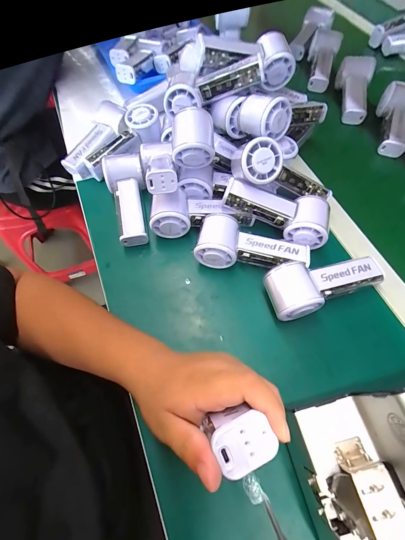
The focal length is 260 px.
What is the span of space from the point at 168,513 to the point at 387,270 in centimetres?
42.1

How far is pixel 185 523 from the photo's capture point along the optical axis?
0.254 metres

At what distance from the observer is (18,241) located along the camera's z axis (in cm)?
82.9

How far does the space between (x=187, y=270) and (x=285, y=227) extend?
152mm

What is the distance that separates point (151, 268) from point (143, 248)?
36 millimetres

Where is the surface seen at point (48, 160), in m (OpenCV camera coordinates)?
(-0.363, -0.258, 0.617)

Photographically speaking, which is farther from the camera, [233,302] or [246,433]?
[233,302]

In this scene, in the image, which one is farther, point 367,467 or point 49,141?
point 49,141

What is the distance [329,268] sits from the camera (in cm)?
33.8

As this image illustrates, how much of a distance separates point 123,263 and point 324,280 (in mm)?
279

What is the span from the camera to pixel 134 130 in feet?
1.427

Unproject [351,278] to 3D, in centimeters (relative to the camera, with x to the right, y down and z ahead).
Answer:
(19.1, 1.1, 33.3)

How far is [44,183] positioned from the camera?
2.236 feet

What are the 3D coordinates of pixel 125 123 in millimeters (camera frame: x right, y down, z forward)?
(-130, -246, 438)

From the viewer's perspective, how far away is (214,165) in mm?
402

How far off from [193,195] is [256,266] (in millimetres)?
144

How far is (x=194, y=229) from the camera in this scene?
0.399m

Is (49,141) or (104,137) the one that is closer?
(104,137)

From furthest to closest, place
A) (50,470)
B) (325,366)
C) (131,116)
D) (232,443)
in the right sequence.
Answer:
1. (131,116)
2. (325,366)
3. (50,470)
4. (232,443)

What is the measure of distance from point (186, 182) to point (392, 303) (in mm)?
329

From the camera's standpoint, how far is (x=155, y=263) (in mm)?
388

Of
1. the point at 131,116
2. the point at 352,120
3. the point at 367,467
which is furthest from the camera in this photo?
the point at 352,120

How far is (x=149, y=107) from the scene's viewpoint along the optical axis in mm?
419
